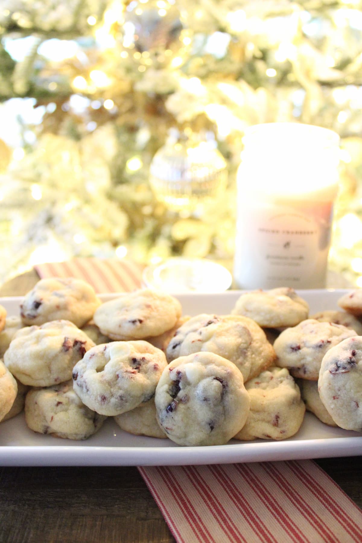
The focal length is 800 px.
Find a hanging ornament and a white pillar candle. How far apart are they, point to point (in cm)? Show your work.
Hanging ornament: pixel (188, 173), depth ≈ 90.3 cm
White pillar candle: pixel (284, 206), depth ≈ 64.1 cm
Difference in the image plane ≈ 9.5 cm
Depth difference = 90.3 - 64.1 = 26.2 cm
Distance = sqrt(difference in the image plane^2 + depth difference^2) = sqrt(9.5^2 + 26.2^2) = 27.9 cm
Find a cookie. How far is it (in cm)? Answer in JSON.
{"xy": [224, 341], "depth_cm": 50.6}
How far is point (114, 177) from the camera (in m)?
1.006
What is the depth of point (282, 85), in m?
0.909
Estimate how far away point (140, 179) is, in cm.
102.3
